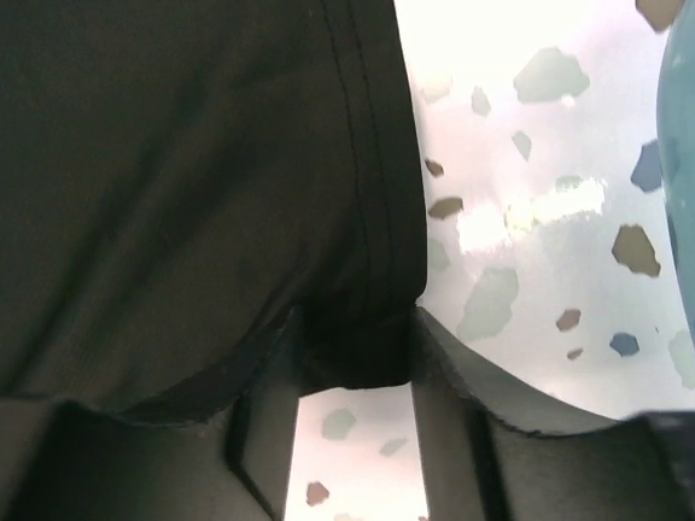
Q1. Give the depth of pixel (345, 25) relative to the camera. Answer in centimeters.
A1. ~12.5 cm

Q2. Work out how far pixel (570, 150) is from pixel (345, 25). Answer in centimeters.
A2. ~7.1 cm

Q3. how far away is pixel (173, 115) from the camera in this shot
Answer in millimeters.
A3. ~135 mm

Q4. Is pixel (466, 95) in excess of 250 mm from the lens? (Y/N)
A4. N

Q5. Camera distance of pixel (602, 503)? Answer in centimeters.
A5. ~3.7 cm

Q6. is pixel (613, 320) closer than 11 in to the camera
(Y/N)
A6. Y

